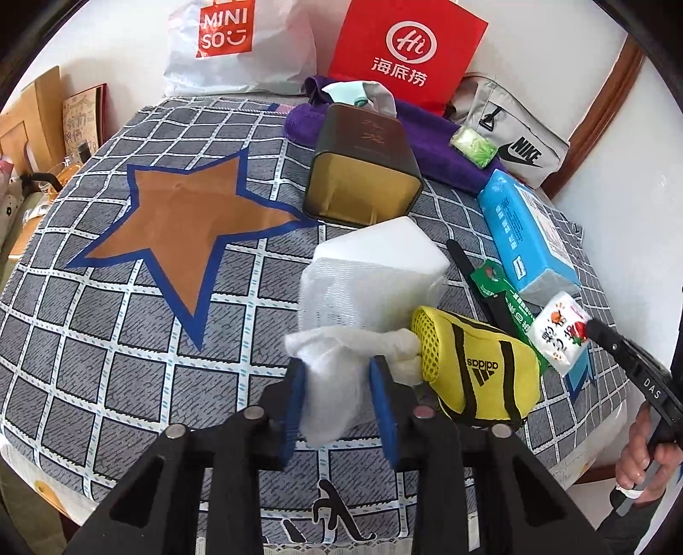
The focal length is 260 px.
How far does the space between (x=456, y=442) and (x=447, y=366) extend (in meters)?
0.069

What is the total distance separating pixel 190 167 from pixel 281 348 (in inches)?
7.36

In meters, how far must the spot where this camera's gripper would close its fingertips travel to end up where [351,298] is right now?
0.035

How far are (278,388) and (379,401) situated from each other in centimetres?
3.8

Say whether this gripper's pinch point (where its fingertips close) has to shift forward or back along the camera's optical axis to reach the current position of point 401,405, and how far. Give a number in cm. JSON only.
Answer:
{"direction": "back", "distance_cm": 4.9}

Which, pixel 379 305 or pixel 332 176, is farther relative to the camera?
pixel 332 176

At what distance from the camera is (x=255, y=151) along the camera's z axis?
22.5cm

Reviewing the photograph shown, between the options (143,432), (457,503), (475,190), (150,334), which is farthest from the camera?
(475,190)

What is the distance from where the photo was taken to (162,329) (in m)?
0.125

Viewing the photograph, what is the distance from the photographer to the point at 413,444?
0.067 metres

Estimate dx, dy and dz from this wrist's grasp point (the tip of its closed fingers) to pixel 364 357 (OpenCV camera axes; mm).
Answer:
(12, -8, -18)

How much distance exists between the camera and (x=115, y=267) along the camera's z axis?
131 millimetres

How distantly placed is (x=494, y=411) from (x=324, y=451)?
10.2 centimetres

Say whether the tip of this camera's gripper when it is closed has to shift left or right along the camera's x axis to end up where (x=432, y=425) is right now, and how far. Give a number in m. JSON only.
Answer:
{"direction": "right", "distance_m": 0.029}

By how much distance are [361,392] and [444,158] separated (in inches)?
10.96

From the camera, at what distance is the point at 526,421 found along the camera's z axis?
159 mm

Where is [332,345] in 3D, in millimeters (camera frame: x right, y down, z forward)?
(-2, 20, 108)

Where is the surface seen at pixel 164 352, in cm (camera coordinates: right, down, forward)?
(-9.6, 3.1, 12.0)

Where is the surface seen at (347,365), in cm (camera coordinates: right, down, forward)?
(0.4, 2.9, 10.7)

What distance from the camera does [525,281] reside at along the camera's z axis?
0.681 ft

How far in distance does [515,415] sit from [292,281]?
0.171 meters

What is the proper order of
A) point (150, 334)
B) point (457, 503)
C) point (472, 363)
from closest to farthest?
1. point (457, 503)
2. point (150, 334)
3. point (472, 363)

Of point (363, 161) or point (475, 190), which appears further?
point (475, 190)

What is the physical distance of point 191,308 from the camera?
0.136 meters

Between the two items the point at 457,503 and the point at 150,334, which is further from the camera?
the point at 150,334

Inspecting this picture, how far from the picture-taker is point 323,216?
0.657 ft

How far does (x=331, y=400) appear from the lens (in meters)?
0.104
